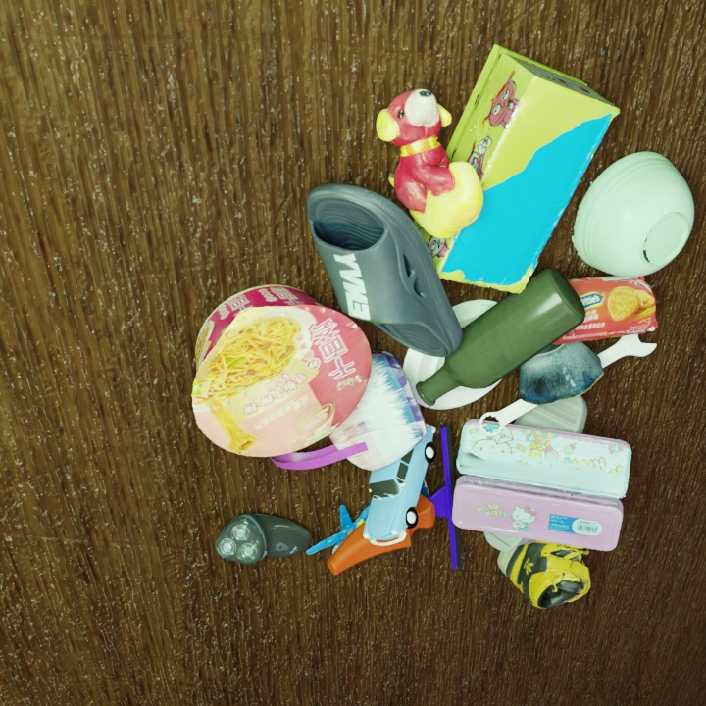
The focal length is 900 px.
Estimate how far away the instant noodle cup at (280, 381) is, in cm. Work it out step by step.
Edge pixels: (195, 371), (370, 371)
Real size across the view: about 17.2 cm
Size in pixels = 370 - 195 = 175 px
Depth = focal length * real size / size in pixels = 900 * 17.2 / 175 = 88.5 cm
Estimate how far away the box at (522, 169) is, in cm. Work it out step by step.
Edge pixels: (556, 70), (451, 281)
Real size across the view: about 23.6 cm
Size in pixels = sqrt((556 - 451)^2 + (281 - 70)^2) = 236 px
Depth = focal length * real size / size in pixels = 900 * 23.6 / 236 = 90.0 cm
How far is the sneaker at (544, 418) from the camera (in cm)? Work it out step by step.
Edge pixels: (574, 396), (500, 551)
Real size across the view: about 22.9 cm
Size in pixels = sqrt((574 - 500)^2 + (551 - 396)^2) = 172 px
Depth = focal length * real size / size in pixels = 900 * 22.9 / 172 = 119.8 cm
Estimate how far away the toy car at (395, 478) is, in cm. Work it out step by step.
Edge pixels: (426, 425), (389, 543)
Real size across the view: about 14.2 cm
Size in pixels = sqrt((426 - 389)^2 + (543 - 425)^2) = 124 px
Depth = focal length * real size / size in pixels = 900 * 14.2 / 124 = 103.1 cm
